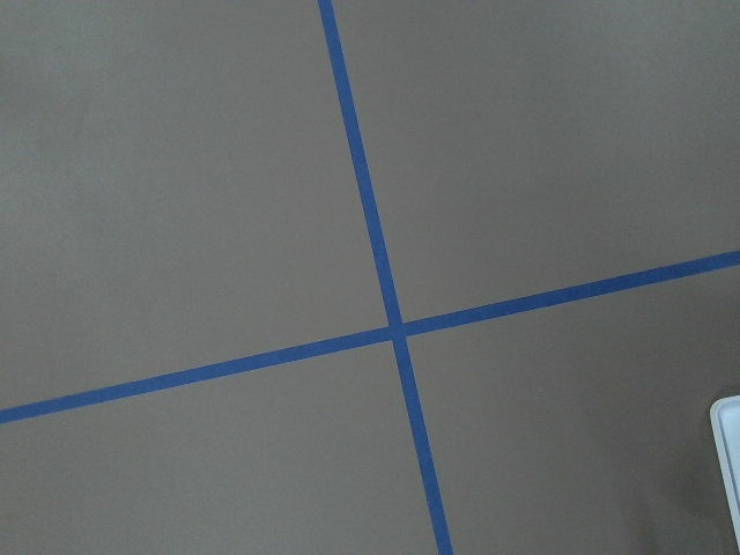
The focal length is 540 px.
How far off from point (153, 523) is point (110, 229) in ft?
0.720

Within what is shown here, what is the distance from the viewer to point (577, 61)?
0.391m

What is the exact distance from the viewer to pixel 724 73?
38.4 cm

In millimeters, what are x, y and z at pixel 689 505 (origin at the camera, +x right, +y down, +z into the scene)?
(220, 155, 369)

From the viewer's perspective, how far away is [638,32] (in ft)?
1.276

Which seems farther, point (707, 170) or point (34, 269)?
point (34, 269)

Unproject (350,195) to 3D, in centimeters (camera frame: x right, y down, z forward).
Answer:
(-1.5, -6.2, 39.5)

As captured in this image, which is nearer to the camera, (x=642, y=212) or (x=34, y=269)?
(x=642, y=212)

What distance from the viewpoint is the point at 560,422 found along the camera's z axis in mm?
378

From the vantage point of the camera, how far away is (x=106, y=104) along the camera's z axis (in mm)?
411

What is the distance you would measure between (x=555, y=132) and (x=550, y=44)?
2.58 inches

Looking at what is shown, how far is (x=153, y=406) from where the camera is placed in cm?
39.6

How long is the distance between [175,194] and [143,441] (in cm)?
18.4

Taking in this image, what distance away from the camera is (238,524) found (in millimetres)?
388

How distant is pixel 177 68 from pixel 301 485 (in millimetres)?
324

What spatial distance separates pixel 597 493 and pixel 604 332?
112mm

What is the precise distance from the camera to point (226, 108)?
0.405 m

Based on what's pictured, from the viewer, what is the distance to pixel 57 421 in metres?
0.400

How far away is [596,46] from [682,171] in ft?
0.360

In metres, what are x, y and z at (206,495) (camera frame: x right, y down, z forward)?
(-0.119, 0.156, 0.390)
